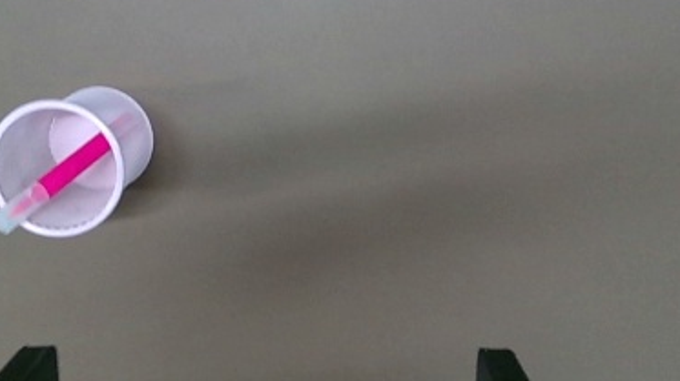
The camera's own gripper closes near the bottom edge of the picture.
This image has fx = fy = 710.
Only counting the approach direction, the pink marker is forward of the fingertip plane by 285 mm.
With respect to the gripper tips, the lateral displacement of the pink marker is 183 mm to the left.
